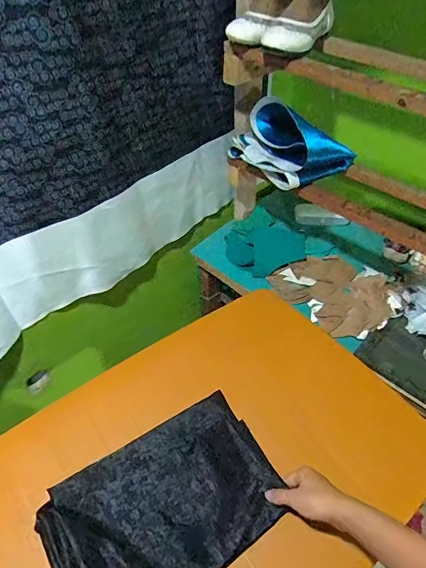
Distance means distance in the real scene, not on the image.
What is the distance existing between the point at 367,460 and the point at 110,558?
408 mm

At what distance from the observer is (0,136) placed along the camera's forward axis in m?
0.656

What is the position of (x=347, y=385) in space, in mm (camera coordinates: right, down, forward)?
(237, 180, 698)

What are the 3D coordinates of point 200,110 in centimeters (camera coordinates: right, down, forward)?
(-3.0, -42.6, 97.4)

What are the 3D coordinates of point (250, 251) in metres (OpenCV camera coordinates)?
(0.104, -0.091, 1.090)

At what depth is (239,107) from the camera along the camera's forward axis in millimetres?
958

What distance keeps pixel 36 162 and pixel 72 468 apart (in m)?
0.532

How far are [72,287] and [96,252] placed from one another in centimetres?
10.8

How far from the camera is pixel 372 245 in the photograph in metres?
1.097

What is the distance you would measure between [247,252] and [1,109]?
65.6cm

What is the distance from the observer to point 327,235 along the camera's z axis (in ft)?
3.747

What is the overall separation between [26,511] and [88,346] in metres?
0.545

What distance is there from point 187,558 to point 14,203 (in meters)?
0.649

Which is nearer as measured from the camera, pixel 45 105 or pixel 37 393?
pixel 45 105

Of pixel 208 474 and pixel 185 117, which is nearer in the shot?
pixel 208 474

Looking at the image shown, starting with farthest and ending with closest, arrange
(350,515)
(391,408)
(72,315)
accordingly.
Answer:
(72,315)
(391,408)
(350,515)

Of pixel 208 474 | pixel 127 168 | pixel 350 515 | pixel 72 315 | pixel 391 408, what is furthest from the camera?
pixel 72 315

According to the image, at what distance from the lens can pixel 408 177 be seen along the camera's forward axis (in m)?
1.160

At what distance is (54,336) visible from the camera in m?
1.016

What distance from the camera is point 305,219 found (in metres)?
1.202

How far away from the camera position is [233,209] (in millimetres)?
1231

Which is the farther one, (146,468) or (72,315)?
(72,315)

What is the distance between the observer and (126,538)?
52.6 cm
